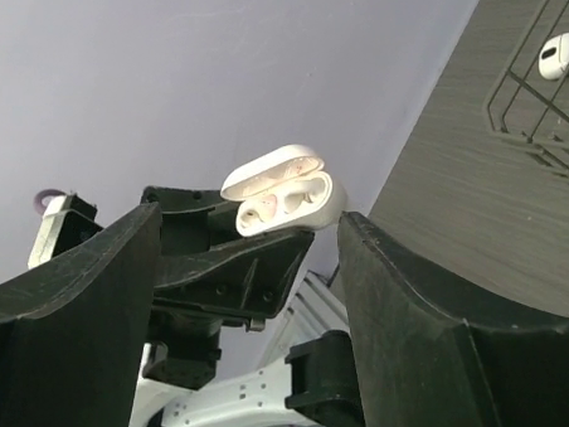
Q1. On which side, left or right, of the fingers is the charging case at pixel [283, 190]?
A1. Right, no doubt.

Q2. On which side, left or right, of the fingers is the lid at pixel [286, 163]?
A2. Right, no doubt.

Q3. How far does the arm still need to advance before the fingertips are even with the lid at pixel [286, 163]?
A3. 78 millimetres from the fingertips.

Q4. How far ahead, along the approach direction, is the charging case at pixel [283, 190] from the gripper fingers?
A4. Approx. 71 millimetres.

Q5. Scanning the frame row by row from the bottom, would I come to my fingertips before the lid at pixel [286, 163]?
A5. Yes.

